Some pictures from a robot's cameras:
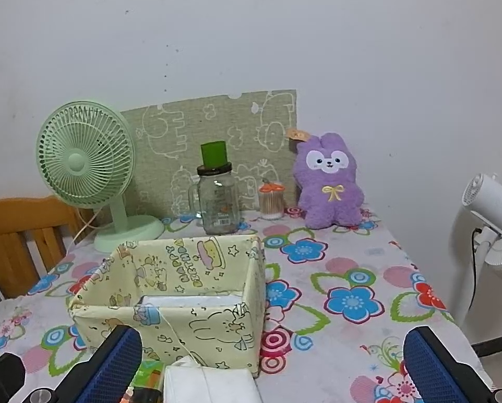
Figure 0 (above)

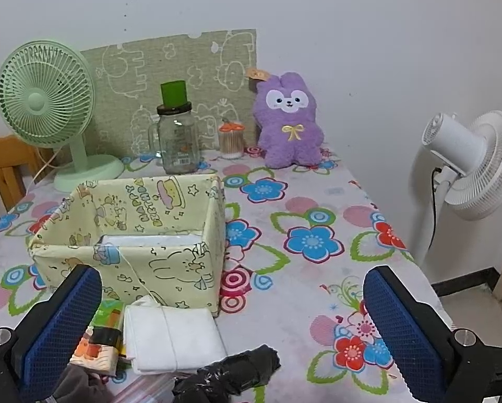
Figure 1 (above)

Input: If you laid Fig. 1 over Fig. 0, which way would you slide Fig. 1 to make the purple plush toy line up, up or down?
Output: down
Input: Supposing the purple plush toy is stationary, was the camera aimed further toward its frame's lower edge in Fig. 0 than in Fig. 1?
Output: no
